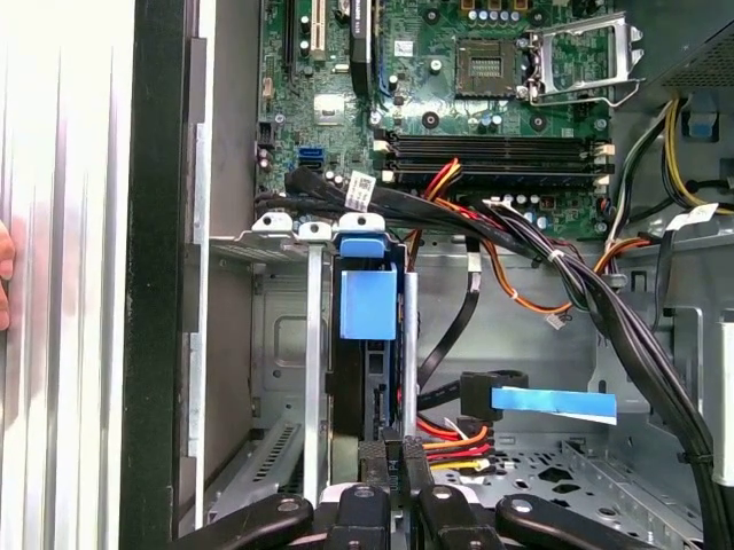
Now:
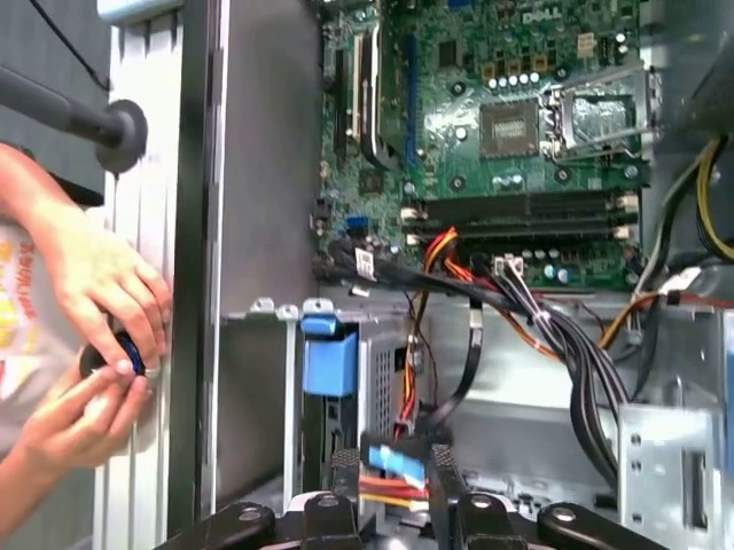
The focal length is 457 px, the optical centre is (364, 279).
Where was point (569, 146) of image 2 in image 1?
[548, 91]
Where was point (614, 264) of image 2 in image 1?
[584, 213]
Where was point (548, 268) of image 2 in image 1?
[528, 214]
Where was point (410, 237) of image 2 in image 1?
[386, 173]
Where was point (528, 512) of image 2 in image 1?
[514, 467]
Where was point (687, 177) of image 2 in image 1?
[650, 132]
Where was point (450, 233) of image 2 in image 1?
[455, 163]
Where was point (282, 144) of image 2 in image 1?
[234, 37]
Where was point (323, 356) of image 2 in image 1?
[367, 289]
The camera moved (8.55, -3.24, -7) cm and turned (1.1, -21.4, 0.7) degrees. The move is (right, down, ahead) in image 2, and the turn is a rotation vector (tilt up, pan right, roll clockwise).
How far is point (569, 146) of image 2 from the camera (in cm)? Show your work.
In image 1: (548, 91)
Lens distortion: small
With the camera's turn undone = (548, 91) rotated by (-1.1, 21.4, -0.7) degrees = (789, 48)
Shift in x = 789 − 569 = 220 px
Pixels from centre = 789 − 364 = 425 px
Depth = (focal length × move right − pixels from centre × move ahead) / shift = (457 × 8.55 − 425 × (-7)) / 220 = (3907.35 − (-2975)) / 220 = 6882.35 / 220 = 31.3 cm
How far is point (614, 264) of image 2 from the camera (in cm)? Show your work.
In image 1: (584, 213)
Lens distortion: small
With the camera's turn undone = (584, 213) rotated by (-1.1, 21.4, -0.7) degrees = (853, 197)
Shift in x = 853 − 614 = 239 px
Pixels from centre = 853 − 364 = 489 px
Depth = (focal length × move right − pixels from centre × move ahead) / shift = (457 × 8.55 − 489 × (-7)) / 239 = (3907.35 − (-3423)) / 239 = 7330.35 / 239 = 30.7 cm
